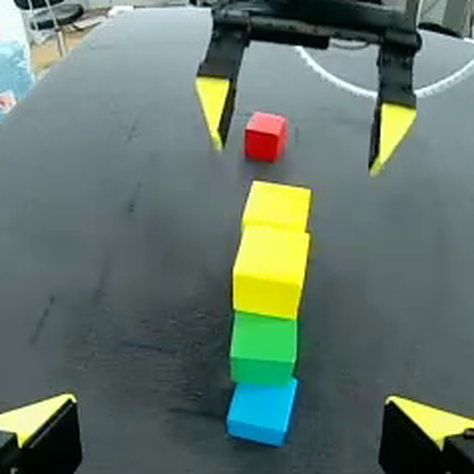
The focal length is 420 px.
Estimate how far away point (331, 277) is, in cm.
28.8
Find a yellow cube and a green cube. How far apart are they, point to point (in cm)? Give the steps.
Yellow cube: at (269, 271), depth ≈ 18.1 cm
Green cube: at (263, 341), depth ≈ 19.0 cm
Offset in the image plane ≈ 3.3 cm
Depth offset = 19.0 − 18.1 = 0.9 cm
Distance = √(offset in the image plane² + depth offset²) = √(3.3² + 0.9²) = 3.4 cm
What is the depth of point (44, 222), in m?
0.325
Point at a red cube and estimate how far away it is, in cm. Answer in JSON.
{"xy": [269, 130], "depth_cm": 35.0}
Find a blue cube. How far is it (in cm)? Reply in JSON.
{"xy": [259, 411], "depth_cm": 19.6}
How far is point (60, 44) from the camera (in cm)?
210.9
